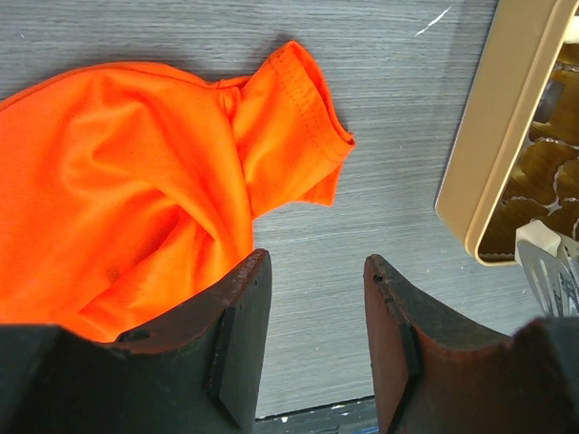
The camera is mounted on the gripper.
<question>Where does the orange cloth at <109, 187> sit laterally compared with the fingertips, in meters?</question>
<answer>left: 0.114</answer>
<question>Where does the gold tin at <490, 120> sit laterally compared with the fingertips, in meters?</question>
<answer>right: 0.105</answer>
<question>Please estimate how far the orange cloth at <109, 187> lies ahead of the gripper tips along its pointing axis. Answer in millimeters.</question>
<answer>70</answer>
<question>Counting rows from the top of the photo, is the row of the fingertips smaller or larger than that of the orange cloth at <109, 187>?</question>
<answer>larger</answer>
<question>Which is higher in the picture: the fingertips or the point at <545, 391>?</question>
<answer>the fingertips</answer>
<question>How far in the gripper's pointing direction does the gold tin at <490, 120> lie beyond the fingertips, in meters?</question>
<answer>0.118</answer>
